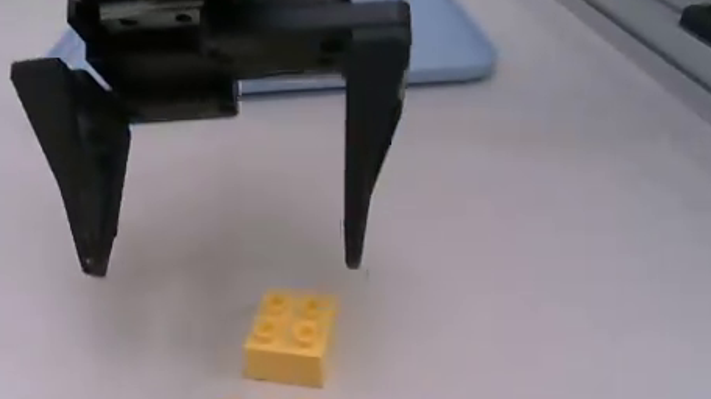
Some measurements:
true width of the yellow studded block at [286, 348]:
0.031 meters
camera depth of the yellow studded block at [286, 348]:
0.244 meters
